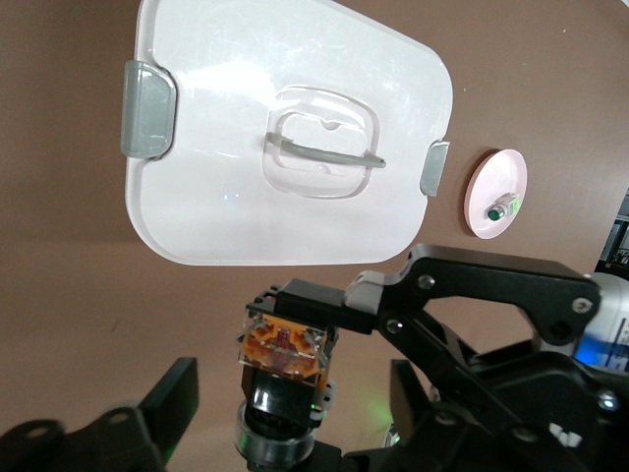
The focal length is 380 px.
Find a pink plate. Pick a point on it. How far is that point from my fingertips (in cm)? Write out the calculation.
Where the fingertips would meet: at (293, 384), depth ≈ 16.4 cm
Pink plate: at (501, 174), depth ≈ 75.9 cm
Forward = object depth - fingertip depth = 75.9 - 16.4 = 59.5 cm
Right of the fingertips ≈ 37.9 cm
Down from the fingertips ≈ -19.4 cm
Straight-line distance = √(forward² + right² + down²) = √(59.5² + 37.9² + (-19.4)²) = 73.2 cm
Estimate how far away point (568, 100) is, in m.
0.824
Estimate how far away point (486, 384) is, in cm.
16.9
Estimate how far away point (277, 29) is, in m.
0.296
